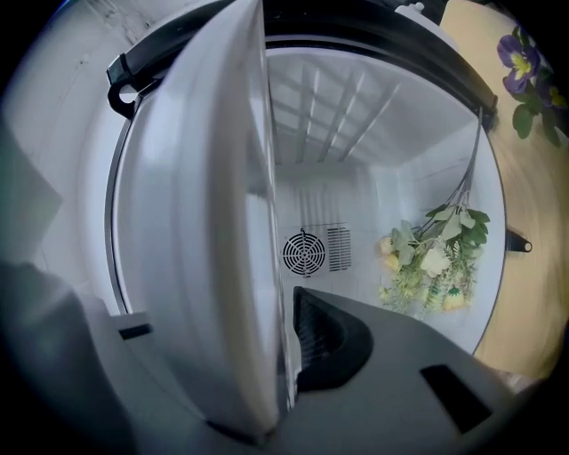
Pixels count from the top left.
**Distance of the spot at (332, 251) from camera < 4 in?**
no

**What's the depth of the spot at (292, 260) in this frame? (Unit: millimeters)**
approximately 260 mm

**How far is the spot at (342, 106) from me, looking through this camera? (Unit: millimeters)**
approximately 112 mm

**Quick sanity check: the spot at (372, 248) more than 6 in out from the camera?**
yes

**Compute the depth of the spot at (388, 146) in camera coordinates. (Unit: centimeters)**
approximately 17.9 cm

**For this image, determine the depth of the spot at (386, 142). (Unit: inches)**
approximately 6.7 in

